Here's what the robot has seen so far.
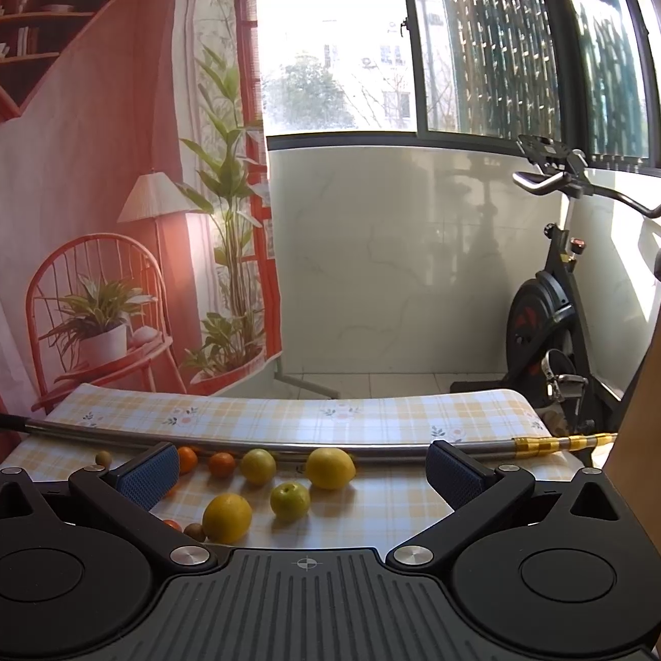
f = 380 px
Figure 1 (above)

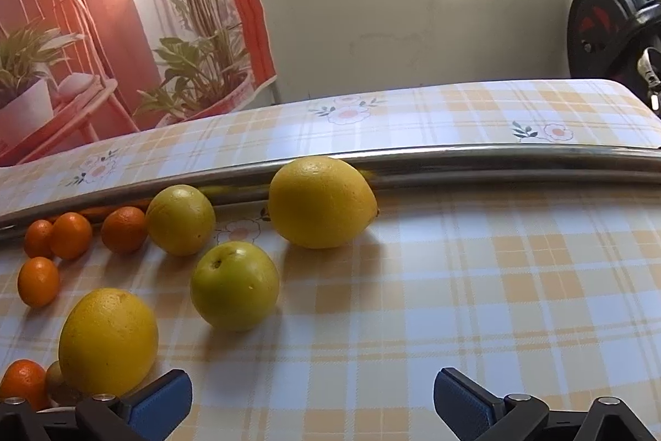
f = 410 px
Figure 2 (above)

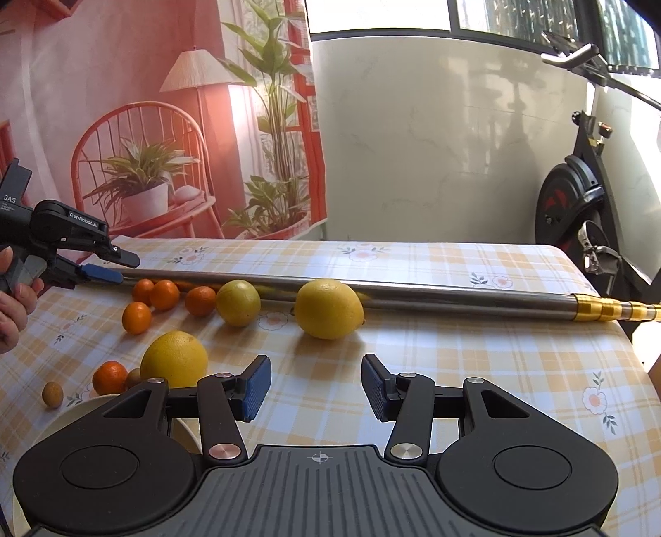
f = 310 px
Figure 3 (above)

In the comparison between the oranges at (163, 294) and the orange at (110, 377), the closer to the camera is the orange.
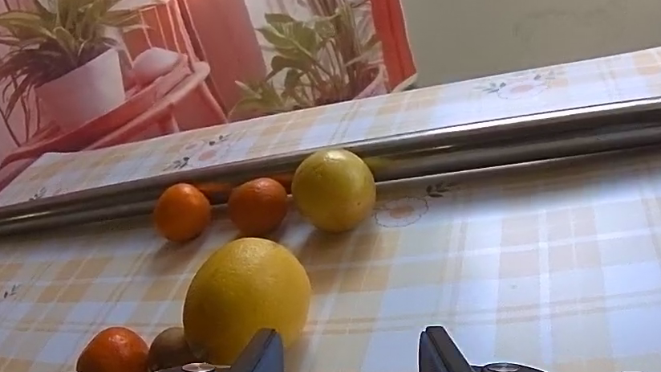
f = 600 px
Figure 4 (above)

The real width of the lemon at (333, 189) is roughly 4.6cm.
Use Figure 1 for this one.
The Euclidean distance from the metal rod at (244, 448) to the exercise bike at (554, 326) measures 99.7cm.
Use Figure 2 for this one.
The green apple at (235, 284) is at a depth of 20.0cm.
